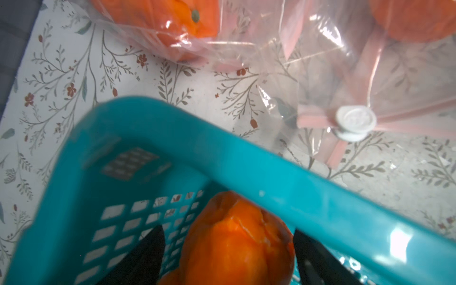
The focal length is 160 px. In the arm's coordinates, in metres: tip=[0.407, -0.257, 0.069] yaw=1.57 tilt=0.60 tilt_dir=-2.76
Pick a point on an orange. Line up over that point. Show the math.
Orange: pixel (236, 246)
Where the gripper would land: (228, 232)
Error right in the picture ≈ 0.007 m
Error up in the picture ≈ 0.000 m
Picture right, in the arm's axes = (cos(yaw), sin(yaw)) = (cos(1.57), sin(1.57)) = (0.001, 1.000)
Picture up, in the arm's axes = (-sin(yaw), cos(yaw)) = (-1.000, 0.001)
Move = error right × picture right + error up × picture up = 0.007 × (0.001, 1.000) + 0.000 × (-1.000, 0.001) = (0.000, 0.007) m
Goal = tip + move = (0.407, -0.257) + (0.000, 0.007) = (0.407, -0.250) m
Length of the move = √(0.000² + 0.007²) = 0.007 m
Lined up before moving (within 0.02 m)? 0.007 < 0.02, so yes
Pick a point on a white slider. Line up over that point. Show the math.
White slider: pixel (355, 120)
Where the gripper would land: (228, 232)
Error right in the picture ≈ 0.065 m
Error up in the picture ≈ 0.058 m
Picture right, in the arm's axes = (cos(yaw), sin(yaw)) = (cos(1.57), sin(1.57)) = (0.001, 1.000)
Picture up, in the arm's axes = (-sin(yaw), cos(yaw)) = (-1.000, 0.001)
Move = error right × picture right + error up × picture up = 0.065 × (0.001, 1.000) + 0.058 × (-1.000, 0.001) = (-0.058, 0.065) m
Goal = tip + move = (0.407, -0.257) + (-0.058, 0.065) = (0.349, -0.192) m
Length of the move = √((-0.058)² + 0.065²) = 0.087 m
Lined up before moving (within 0.02 m)? 0.087 ≥ 0.02, so no
